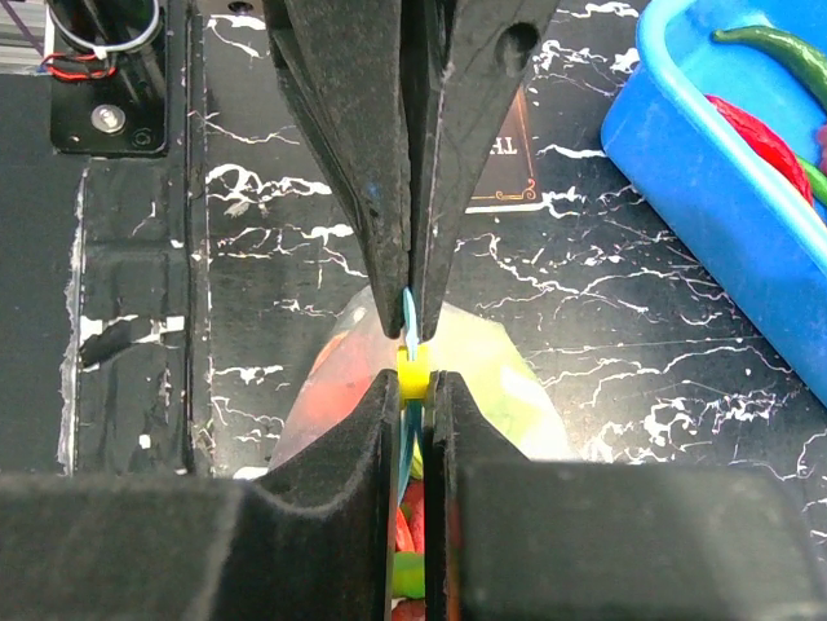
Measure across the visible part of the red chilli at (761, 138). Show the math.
Physical size ≈ 11.3 cm
Opposite edges: (722, 99), (812, 189)
Size in the image = √((812 - 722)² + (189 - 99)²) = 127 px
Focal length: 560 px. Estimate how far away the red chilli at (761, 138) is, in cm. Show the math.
Distance = focal length · physical size / size in the image = 560 · 11.3 / 127 = 49.8 cm
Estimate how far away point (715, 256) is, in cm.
43.9
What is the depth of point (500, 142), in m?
0.434
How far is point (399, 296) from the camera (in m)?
0.139
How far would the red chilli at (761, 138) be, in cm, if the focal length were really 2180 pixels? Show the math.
Distance = focal length · physical size / size in the image = 2180 · 11.3 / 127 = 194.0 cm
